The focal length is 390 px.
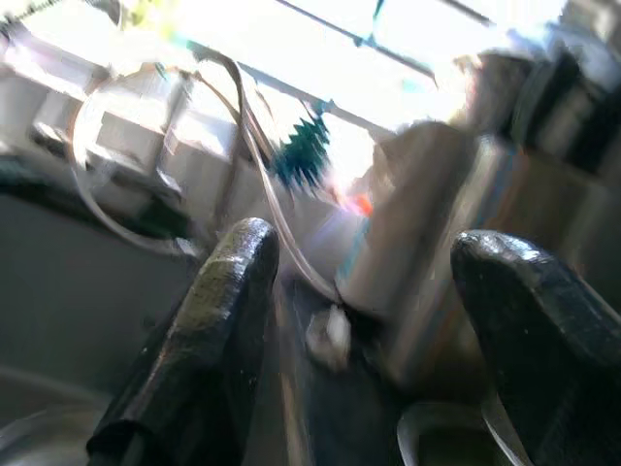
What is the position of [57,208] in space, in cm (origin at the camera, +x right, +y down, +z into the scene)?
(-30.9, -2.7, 46.4)

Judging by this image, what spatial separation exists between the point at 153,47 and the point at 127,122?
0.334 feet

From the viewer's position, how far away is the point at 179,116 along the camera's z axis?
504 millimetres

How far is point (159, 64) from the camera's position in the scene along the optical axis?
1.608 feet

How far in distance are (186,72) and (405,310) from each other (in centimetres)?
39.8

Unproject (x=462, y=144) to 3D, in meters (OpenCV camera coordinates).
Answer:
(0.153, -0.088, 0.396)

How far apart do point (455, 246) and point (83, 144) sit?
49.5 cm

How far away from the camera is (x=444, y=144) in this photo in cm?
40.8

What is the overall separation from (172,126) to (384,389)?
15.88 inches

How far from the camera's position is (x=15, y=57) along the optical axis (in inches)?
18.49

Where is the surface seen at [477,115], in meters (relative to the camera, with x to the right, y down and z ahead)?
(0.173, -0.121, 0.404)

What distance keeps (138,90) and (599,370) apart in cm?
54.2

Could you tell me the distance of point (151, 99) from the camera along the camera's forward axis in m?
0.49

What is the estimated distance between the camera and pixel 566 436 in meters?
0.06

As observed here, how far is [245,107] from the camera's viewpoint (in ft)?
1.54

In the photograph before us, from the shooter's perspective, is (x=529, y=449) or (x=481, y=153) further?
(x=481, y=153)

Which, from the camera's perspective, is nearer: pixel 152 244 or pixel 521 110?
pixel 521 110

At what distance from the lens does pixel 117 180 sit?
484mm

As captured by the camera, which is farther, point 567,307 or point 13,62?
point 13,62

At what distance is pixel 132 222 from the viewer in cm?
48.8

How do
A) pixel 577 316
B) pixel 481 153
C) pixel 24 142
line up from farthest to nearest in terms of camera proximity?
1. pixel 24 142
2. pixel 481 153
3. pixel 577 316

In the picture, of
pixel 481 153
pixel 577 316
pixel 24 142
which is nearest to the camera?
pixel 577 316

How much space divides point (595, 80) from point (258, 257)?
40.3cm
